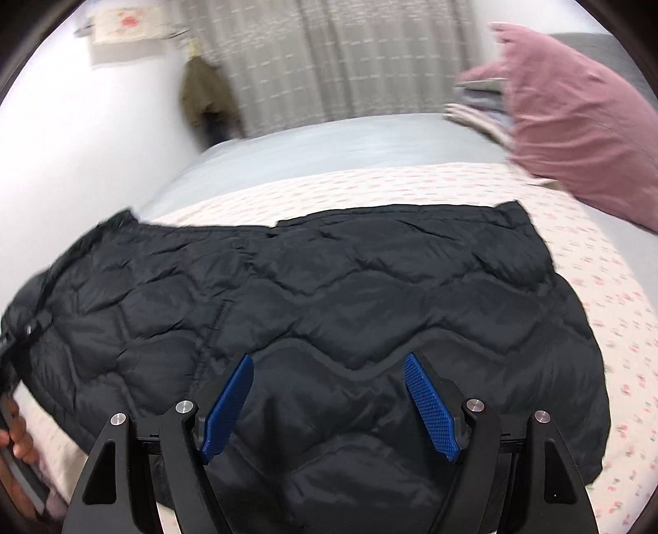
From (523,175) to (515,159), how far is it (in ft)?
0.152

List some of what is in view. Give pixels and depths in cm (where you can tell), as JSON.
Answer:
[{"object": "grey bedspread", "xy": [329, 144]}, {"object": "cherry-print sheet", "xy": [576, 230]}, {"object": "black quilted puffer jacket", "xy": [350, 296]}, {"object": "hanging olive coat", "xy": [206, 95], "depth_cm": 150.4}]

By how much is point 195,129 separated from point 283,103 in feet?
2.635

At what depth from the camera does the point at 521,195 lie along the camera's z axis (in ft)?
1.193

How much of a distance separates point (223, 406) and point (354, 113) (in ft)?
7.134

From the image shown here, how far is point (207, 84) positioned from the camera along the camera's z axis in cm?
145.9

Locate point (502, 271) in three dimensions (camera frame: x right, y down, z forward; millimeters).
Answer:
(188, -14, 226)

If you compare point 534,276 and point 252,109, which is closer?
point 534,276

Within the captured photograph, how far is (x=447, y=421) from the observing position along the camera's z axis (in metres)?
0.063

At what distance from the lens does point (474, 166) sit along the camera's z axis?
455 mm

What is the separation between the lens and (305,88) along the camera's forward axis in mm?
1600

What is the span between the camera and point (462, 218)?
0.960 ft

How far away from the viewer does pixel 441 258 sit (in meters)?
0.252

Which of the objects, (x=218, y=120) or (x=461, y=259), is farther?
(x=218, y=120)

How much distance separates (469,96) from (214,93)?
6.594ft

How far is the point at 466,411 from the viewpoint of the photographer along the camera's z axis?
0.064m

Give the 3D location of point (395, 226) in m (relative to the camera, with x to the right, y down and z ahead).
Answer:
(0.083, -0.072, 0.299)

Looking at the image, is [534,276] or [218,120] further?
[218,120]
